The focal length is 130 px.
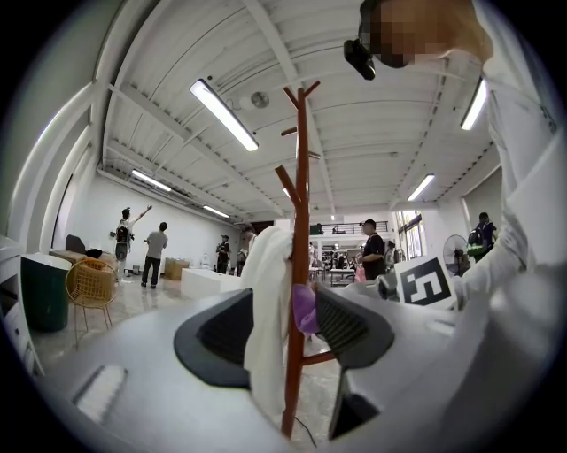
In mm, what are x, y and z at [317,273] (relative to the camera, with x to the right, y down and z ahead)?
(1024, 1645, 4262)

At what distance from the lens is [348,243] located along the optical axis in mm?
4177

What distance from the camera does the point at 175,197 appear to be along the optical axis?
11.683ft

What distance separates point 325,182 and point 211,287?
3.152m

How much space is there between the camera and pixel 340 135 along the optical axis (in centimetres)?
178.5

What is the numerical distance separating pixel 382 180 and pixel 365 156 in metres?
1.061

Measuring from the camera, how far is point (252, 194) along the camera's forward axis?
3.857 m

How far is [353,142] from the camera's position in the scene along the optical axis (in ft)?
6.152

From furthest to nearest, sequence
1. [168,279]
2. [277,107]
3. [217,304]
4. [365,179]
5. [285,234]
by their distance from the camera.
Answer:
[168,279], [365,179], [277,107], [285,234], [217,304]

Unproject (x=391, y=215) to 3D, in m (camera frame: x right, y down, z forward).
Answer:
(3.777, -0.344, 4.130)

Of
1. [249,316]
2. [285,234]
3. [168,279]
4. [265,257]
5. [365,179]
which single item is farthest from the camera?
[168,279]

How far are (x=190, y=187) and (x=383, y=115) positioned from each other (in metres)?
4.600

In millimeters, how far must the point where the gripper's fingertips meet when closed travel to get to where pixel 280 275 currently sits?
118

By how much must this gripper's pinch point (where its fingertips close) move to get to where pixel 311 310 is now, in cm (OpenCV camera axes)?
(2.9, 7.6, 6.9)

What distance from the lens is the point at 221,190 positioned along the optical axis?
367.4 cm

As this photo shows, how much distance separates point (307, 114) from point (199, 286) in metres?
3.385

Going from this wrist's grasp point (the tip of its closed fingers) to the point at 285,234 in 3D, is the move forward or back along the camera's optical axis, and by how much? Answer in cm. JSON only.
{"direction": "forward", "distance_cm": 14.8}

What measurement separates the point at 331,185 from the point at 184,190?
173.66 inches

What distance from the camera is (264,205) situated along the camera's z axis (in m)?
4.541

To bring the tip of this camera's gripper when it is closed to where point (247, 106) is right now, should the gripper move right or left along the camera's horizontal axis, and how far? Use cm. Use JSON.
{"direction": "left", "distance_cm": 44.4}

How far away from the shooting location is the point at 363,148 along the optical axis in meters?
1.936

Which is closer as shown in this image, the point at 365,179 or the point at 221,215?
the point at 365,179

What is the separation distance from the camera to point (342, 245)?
4227mm

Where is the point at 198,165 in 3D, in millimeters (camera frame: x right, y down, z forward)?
(-1995, -1341, 2562)

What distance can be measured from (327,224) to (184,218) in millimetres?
4893

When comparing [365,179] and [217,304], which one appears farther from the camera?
[365,179]

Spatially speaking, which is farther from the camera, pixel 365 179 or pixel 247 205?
pixel 247 205
